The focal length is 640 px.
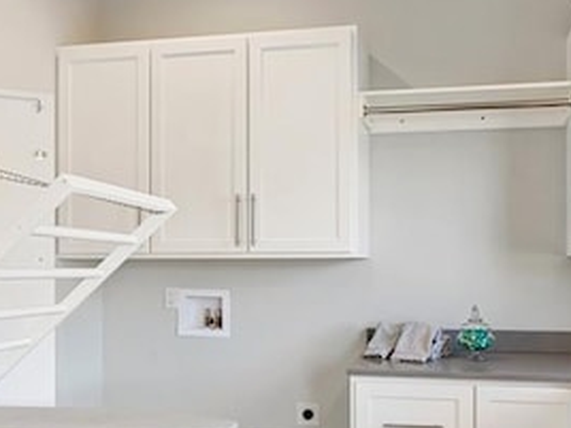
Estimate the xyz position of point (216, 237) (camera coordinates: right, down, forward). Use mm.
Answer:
(-321, 119, 3085)

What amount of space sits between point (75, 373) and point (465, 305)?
2040 mm

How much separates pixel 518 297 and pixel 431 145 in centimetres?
86

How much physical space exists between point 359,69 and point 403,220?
30.3 inches

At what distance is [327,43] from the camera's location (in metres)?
2.99

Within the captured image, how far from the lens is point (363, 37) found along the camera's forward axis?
10.8ft

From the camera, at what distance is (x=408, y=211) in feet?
10.5

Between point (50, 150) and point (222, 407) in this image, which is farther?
point (222, 407)

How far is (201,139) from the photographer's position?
10.3ft

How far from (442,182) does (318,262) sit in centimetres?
75

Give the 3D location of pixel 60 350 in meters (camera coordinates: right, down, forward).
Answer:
(-1.12, 0.69, 3.25)

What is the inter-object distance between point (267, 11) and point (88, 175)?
1.26 metres

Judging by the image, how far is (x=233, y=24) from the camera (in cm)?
353

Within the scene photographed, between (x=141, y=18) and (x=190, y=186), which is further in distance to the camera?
(x=141, y=18)

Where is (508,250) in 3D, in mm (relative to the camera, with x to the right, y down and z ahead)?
(1094, 180, 3054)

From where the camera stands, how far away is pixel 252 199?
304cm

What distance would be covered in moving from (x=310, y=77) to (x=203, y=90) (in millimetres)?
527

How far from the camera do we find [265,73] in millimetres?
3063

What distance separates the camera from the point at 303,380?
3.30m

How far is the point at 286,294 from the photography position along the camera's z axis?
3.34m

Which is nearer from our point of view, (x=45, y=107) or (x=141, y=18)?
(x=45, y=107)
